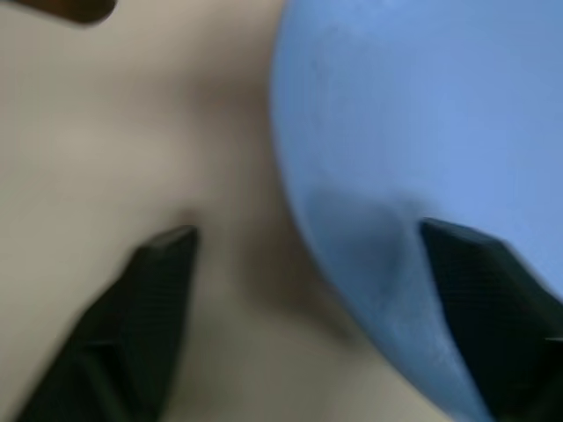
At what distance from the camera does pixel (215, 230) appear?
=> 10.4 cm.
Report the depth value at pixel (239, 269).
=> 10.2 cm.
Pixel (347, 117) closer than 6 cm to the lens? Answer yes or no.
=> No.
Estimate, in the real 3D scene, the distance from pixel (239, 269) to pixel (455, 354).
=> 6.1 cm.
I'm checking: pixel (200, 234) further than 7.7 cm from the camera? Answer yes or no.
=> Yes.
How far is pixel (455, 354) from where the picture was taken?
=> 8.5 cm.
